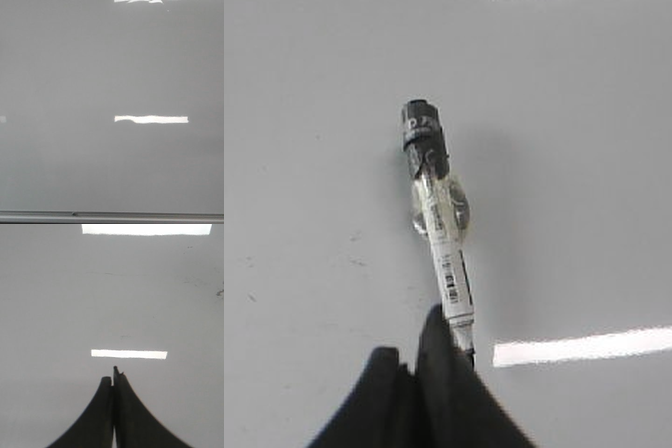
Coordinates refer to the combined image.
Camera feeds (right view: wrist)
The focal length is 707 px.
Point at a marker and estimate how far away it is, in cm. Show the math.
Pixel: (448, 246)
Edge pixels: (422, 234), (467, 228)
Size in the image = √((467 - 422)² + (234 - 228)²) = 45 px
Physical size ≈ 2.4 cm
Distance = focal length × physical size / size in the image = 707 × 2.4 / 45 = 37.7 cm
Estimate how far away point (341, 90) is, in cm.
39.2
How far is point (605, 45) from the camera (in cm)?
39.6
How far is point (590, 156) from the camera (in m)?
0.38
